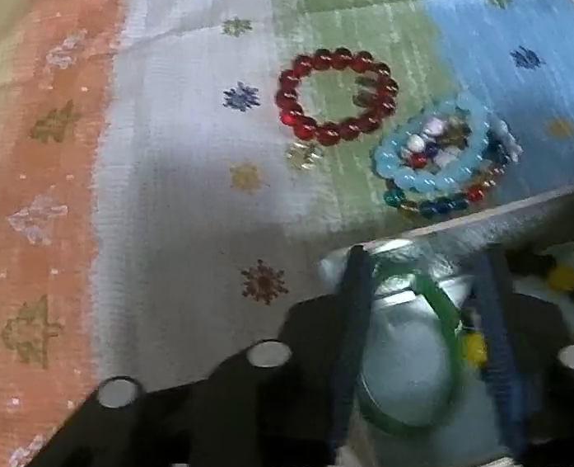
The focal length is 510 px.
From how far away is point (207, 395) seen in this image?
7.9 cm

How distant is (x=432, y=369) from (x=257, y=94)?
0.186 meters

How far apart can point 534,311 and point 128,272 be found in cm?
21.2

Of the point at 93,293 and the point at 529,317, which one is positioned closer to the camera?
the point at 529,317

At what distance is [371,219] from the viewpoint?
26.4 centimetres

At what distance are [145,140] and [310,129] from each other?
0.100m

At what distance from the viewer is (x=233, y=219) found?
0.877 ft

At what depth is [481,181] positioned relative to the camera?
10.27 inches

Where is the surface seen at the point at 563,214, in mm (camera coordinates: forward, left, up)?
(198, -120, 6)

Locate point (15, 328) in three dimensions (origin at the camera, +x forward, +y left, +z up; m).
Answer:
(0.247, 0.151, -0.057)

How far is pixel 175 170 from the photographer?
0.923 feet

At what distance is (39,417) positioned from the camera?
0.226 meters

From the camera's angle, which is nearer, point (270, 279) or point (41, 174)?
point (270, 279)

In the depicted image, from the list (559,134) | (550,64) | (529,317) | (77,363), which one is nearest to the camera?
(529,317)

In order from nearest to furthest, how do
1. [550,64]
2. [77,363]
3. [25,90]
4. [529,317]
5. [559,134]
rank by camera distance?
[529,317]
[77,363]
[559,134]
[550,64]
[25,90]

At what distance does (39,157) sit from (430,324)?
251 mm

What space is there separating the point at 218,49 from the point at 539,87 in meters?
0.213

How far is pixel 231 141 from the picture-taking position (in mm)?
287

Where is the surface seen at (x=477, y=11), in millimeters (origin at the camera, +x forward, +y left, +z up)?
(313, -131, 155)

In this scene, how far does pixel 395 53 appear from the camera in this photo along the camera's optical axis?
0.304m

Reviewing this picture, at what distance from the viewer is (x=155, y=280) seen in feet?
0.832

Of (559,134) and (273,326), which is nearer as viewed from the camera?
(273,326)

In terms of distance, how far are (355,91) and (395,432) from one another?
19.4cm
